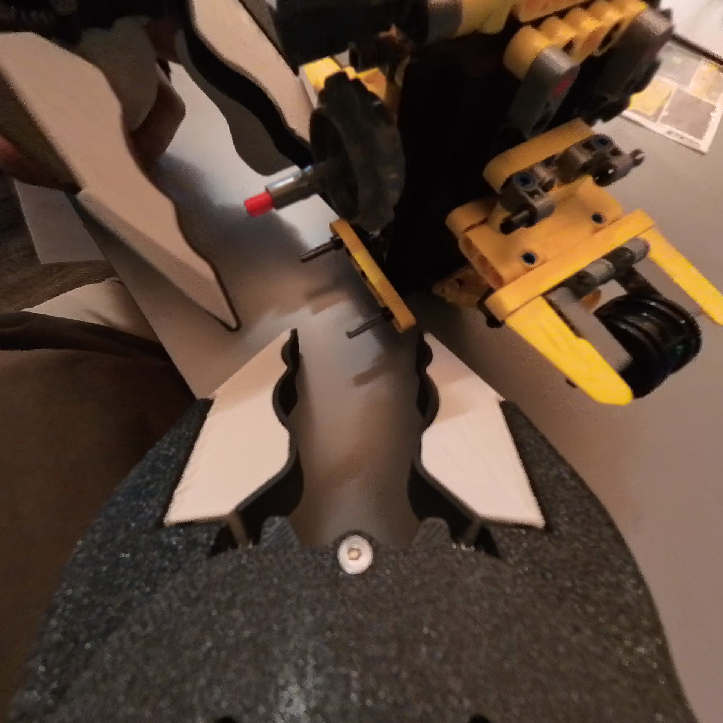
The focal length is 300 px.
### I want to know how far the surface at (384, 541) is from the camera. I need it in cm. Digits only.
13.3

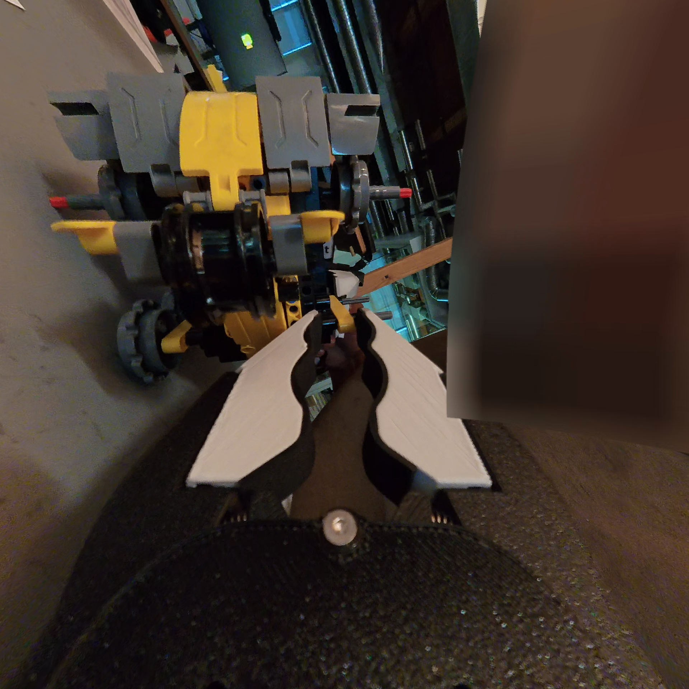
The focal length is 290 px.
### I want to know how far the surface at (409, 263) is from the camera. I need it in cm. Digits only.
299.9

